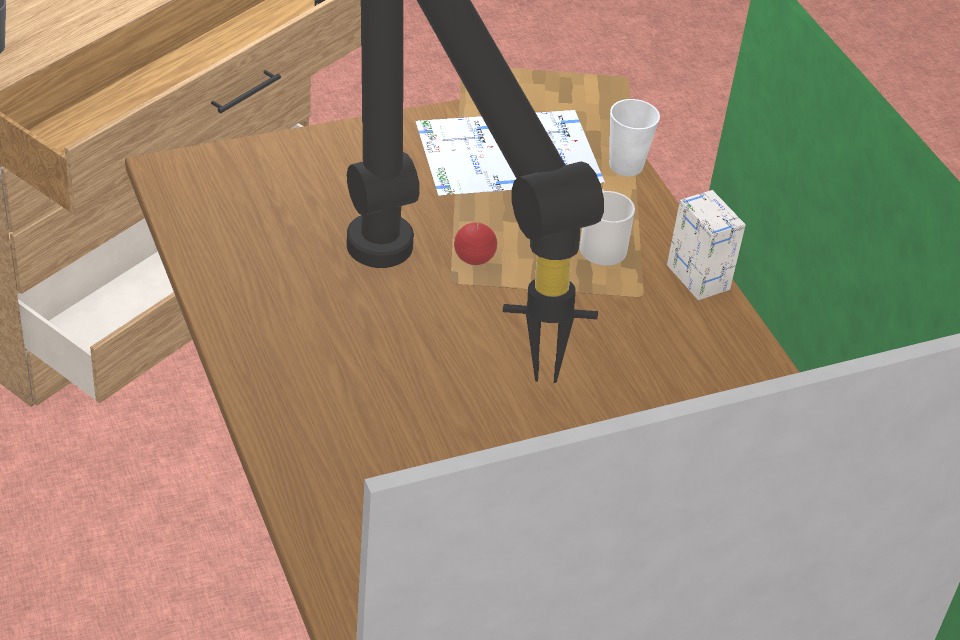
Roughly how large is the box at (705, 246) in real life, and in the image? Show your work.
Real size ≈ 17.1 cm
Opposite edges: (695, 296), (716, 194)
Apparent size = √((716 − 695)² + (296 − 194)²) = 104 px
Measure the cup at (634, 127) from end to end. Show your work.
Real size ≈ 13.2 cm
Opposite edges: (633, 175), (635, 99)
Apparent size = √((635 − 633)² + (175 − 99)²) = 76 px
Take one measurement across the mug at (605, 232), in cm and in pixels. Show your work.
Real size ≈ 12.3 cm
Opposite edges: (600, 264), (613, 192)
Apparent size = √((613 − 600)² + (264 − 192)²) = 73 px
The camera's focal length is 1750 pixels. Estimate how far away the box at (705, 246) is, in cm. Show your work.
Depth = focal length × real size / apparent size = 1750 × 17.1 / 104 = 287.7 cm
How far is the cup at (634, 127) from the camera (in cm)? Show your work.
Depth = focal length × real size / apparent size = 1750 × 13.2 / 76 = 303.9 cm
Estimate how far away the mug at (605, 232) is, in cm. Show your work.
Depth = focal length × real size / apparent size = 1750 × 12.3 / 73 = 294.9 cm
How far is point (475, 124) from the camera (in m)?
3.145
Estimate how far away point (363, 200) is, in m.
2.760
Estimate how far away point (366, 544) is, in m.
1.890
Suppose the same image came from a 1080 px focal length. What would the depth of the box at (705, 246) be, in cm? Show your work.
Depth = focal length × real size / apparent size = 1080 × 17.1 / 104 = 177.6 cm
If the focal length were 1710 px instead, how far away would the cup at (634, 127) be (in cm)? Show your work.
Depth = focal length × real size / apparent size = 1710 × 13.2 / 76 = 297.0 cm
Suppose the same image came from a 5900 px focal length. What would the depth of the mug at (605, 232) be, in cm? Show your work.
Depth = focal length × real size / apparent size = 5900 × 12.3 / 73 = 994.1 cm
